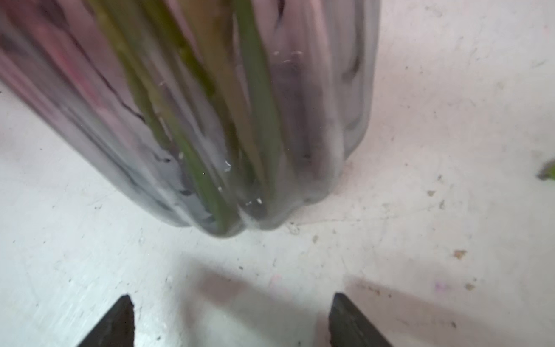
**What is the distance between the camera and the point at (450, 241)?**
0.114 m.

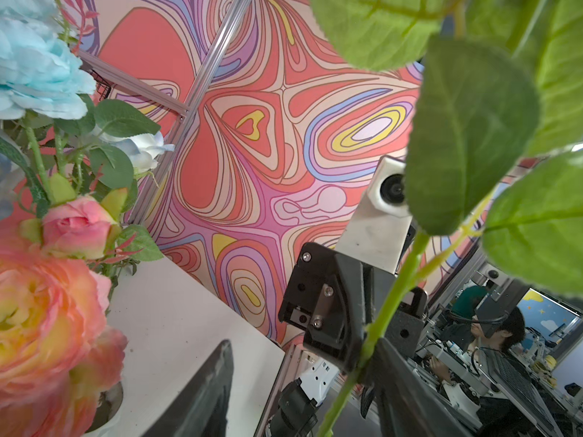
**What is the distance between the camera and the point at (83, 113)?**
0.173 m.

